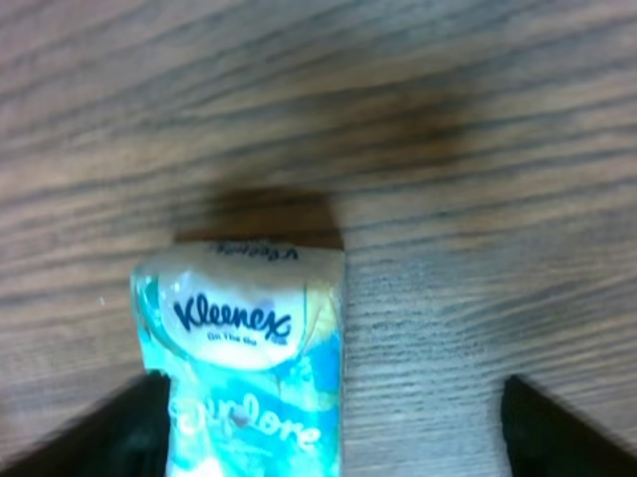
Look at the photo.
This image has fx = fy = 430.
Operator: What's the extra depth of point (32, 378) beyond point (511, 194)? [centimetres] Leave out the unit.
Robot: 4.3
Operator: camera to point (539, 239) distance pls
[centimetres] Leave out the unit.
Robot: 11.6
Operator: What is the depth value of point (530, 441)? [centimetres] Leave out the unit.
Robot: 7.8
